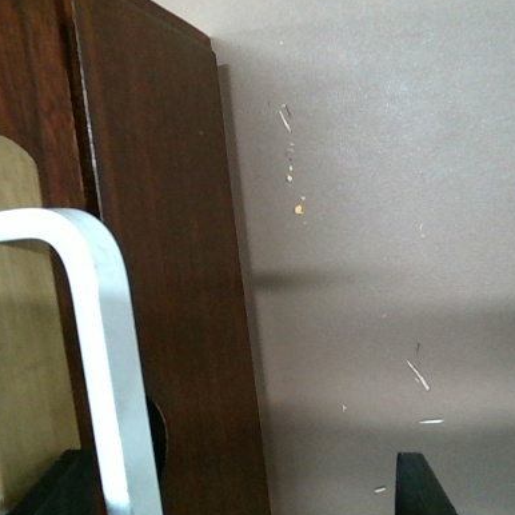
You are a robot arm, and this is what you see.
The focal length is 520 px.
| sideways move to the white handle | left: 3.3 cm |
